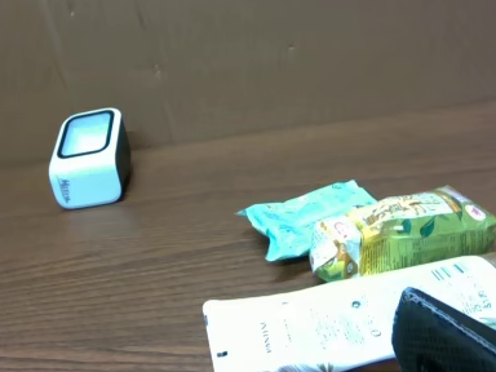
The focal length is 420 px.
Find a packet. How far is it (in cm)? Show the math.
Pixel: (426, 227)
Endpoints: (310, 248), (490, 215)
Size in the image = √((490 − 310)² + (248 − 215)²) = 183 px
True size ≈ 13.4 cm
Distance from the camera = focal length × true size ÷ size in the image = 420 × 13.4 ÷ 183 = 30.8 cm
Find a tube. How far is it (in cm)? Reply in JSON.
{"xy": [293, 337], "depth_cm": 26.2}
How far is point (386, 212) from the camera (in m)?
0.310
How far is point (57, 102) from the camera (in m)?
0.673
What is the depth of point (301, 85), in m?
0.590
